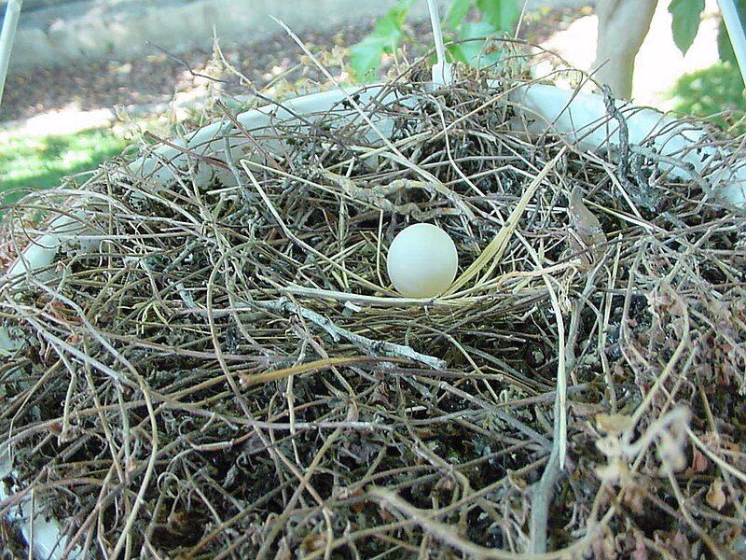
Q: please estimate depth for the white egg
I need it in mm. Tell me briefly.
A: The distance between the lens and the white egg is 332 millimeters.
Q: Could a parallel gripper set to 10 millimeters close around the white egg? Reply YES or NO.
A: NO
